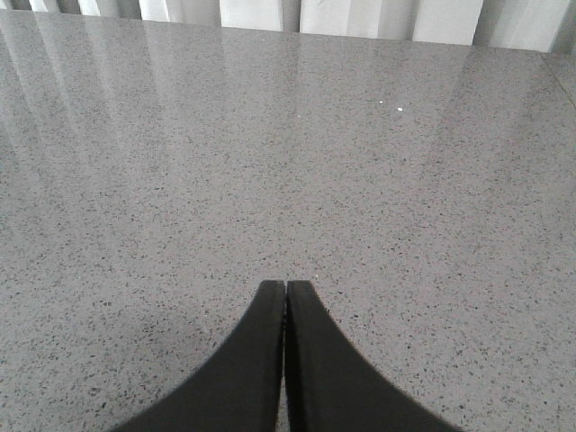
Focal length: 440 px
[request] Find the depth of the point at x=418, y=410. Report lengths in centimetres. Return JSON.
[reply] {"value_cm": 6.2}
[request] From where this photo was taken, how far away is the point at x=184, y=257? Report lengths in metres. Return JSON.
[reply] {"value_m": 0.383}
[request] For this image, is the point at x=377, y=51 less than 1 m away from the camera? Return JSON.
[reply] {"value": true}
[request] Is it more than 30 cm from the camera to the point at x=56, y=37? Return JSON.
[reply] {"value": true}
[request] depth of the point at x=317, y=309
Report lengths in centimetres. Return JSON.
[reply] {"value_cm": 9.7}
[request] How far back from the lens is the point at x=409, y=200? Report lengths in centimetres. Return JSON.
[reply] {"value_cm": 44.6}
